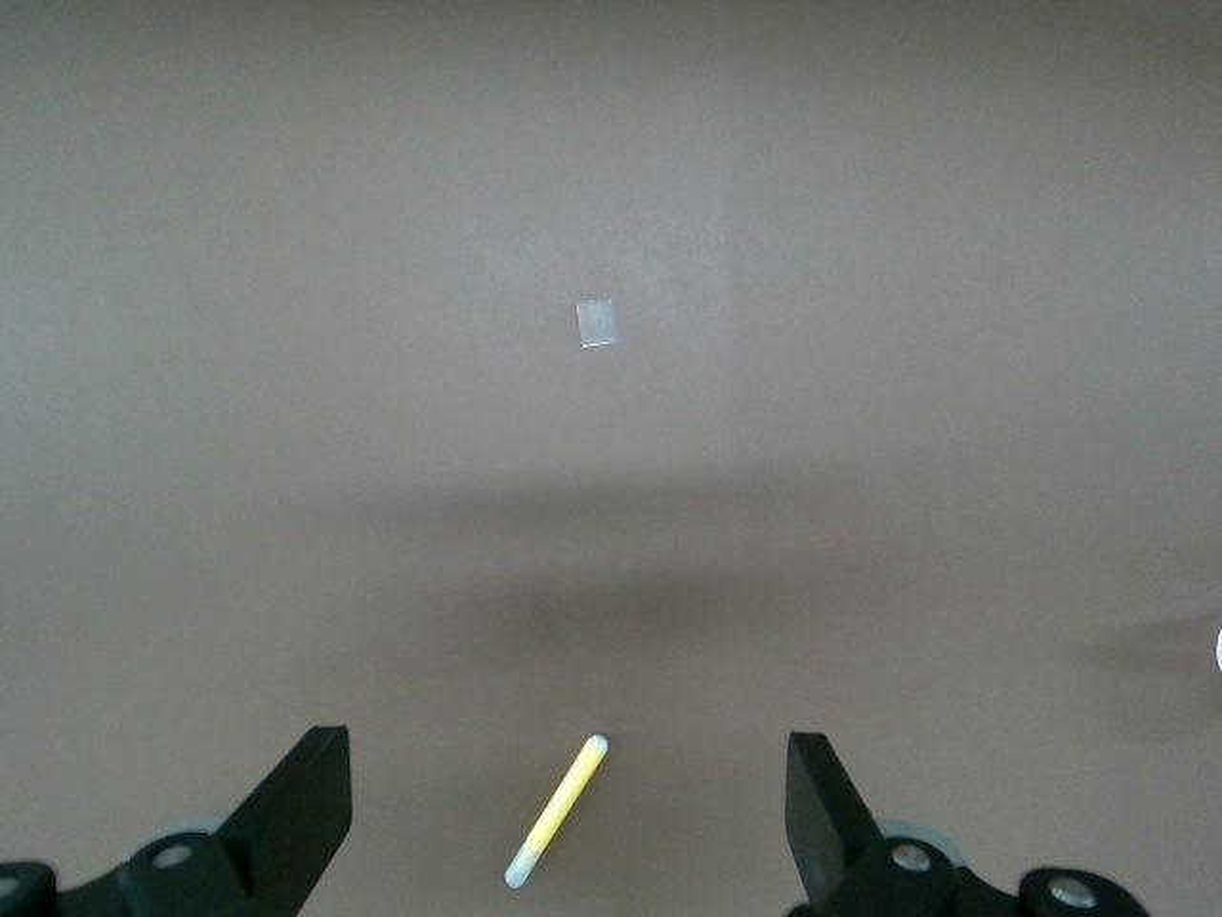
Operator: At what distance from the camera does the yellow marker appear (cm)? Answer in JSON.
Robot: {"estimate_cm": 53.4}
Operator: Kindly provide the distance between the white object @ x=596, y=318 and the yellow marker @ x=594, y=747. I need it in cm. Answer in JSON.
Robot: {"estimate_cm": 30.5}
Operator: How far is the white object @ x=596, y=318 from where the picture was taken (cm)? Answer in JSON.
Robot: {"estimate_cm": 49.8}
